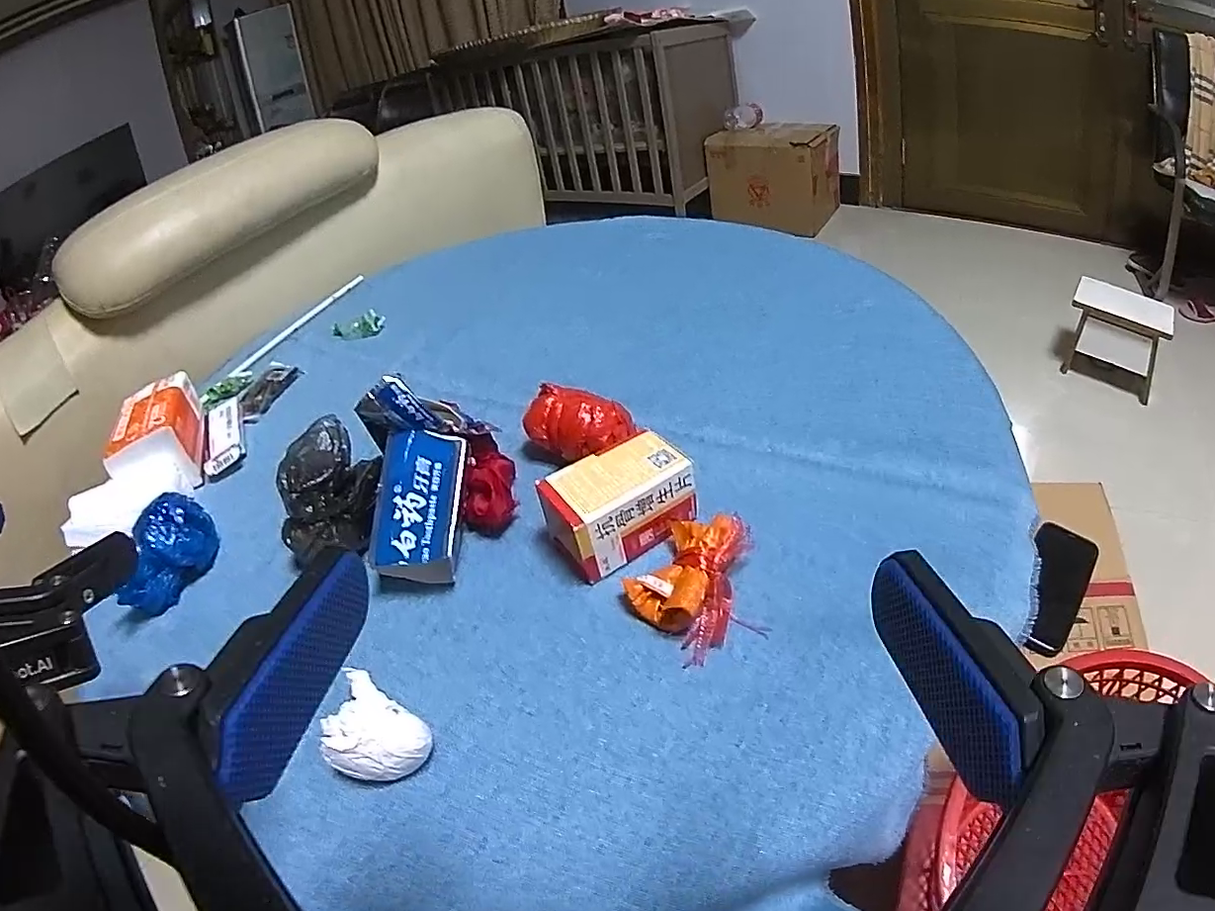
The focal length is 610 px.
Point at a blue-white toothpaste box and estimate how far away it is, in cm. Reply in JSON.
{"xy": [420, 515], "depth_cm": 33.6}
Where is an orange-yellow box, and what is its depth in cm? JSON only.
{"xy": [616, 501], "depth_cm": 32.5}
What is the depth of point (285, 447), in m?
0.502
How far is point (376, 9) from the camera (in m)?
3.071
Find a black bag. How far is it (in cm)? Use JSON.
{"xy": [324, 480], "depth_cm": 36.6}
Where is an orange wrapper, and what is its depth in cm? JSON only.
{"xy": [690, 579], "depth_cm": 30.0}
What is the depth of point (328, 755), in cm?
23.0
